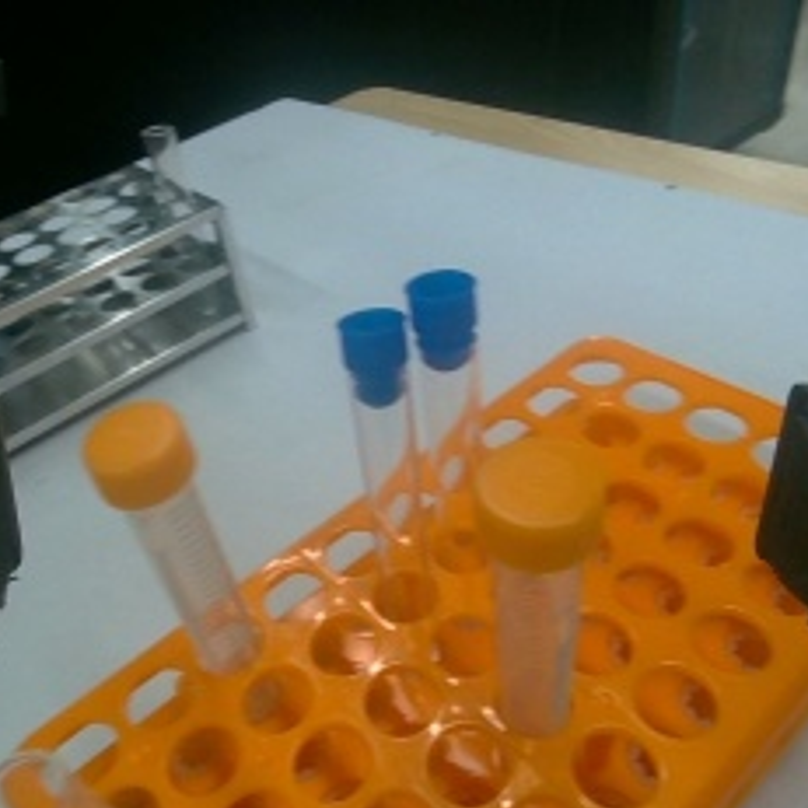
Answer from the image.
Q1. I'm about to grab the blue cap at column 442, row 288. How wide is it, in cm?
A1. 1.3 centimeters

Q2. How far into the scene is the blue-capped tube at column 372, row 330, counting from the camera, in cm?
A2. 17.2 centimeters

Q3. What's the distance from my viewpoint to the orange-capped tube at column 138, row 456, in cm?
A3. 14.5 centimeters

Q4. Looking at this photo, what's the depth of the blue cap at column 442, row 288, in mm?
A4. 170 millimeters

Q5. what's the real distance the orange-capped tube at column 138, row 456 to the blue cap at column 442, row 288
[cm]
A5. 7.6 centimeters

